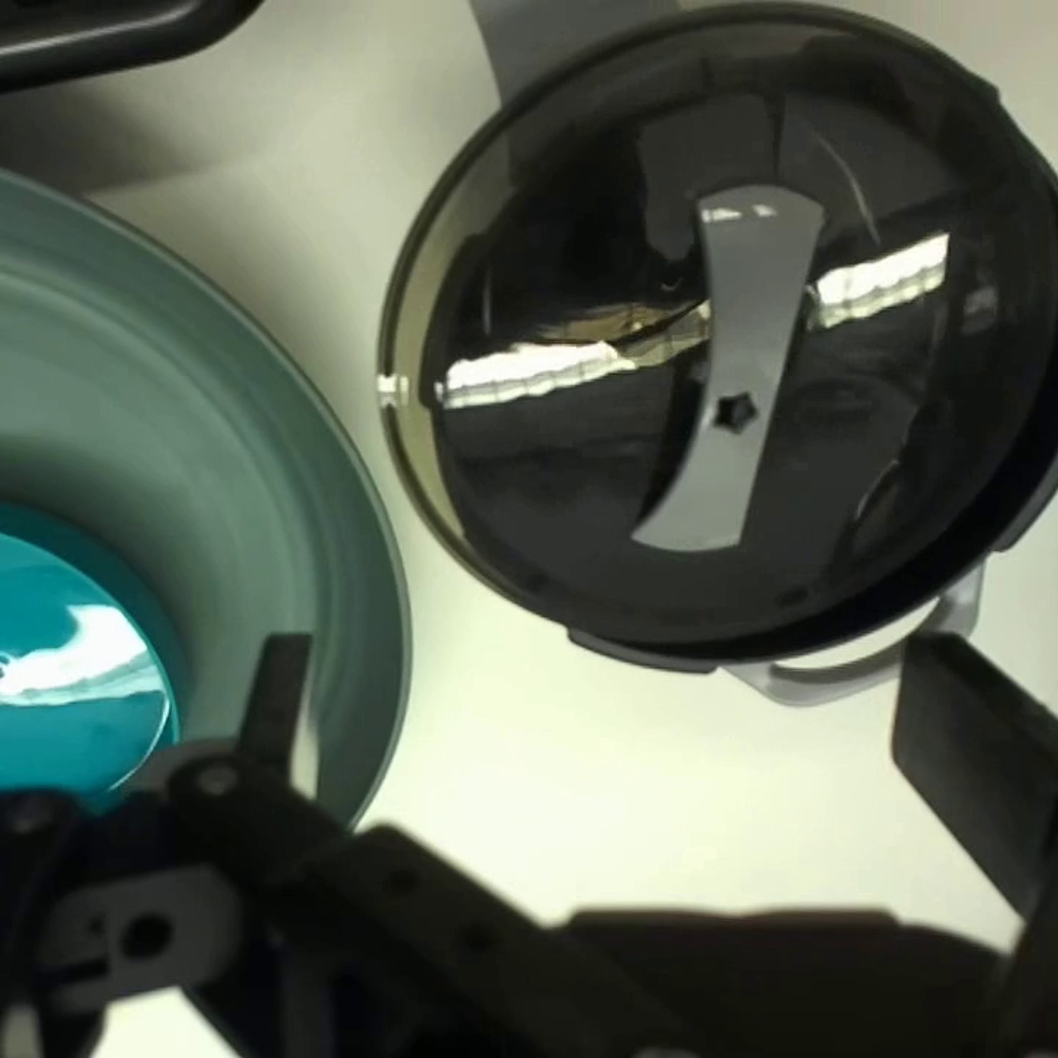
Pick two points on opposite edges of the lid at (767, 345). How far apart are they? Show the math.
Actual size ≈ 11.0 cm
Endpoints: (435, 193), (1008, 456)
Size in pixels = √((1008 - 435)² + (456 - 193)²) = 630 px
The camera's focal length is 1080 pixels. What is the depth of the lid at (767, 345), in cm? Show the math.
Depth = focal length · actual size / size in pixels = 1080 · 11.0 / 630 = 18.9 cm
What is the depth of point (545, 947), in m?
0.08
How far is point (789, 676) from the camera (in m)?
0.23
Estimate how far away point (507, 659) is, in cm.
31.7
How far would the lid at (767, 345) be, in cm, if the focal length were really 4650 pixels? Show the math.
Depth = focal length · actual size / size in pixels = 4650 · 11.0 / 630 = 81.2 cm
